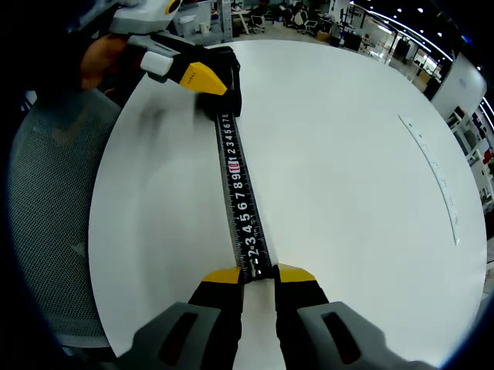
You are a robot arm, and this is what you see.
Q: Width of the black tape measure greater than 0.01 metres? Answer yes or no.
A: Yes
